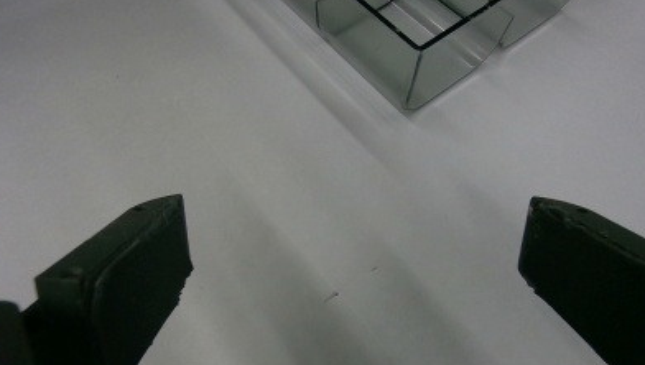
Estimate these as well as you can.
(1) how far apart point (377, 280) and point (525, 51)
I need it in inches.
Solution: 5.5 in
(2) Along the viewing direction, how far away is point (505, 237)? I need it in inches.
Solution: 5.6 in
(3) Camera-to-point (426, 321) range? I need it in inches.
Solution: 5.1 in
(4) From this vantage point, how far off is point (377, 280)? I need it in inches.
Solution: 5.4 in
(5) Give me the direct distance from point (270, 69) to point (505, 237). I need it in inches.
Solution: 5.2 in
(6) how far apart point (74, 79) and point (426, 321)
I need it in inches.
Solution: 8.0 in
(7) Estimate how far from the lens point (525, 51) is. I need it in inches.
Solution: 7.1 in
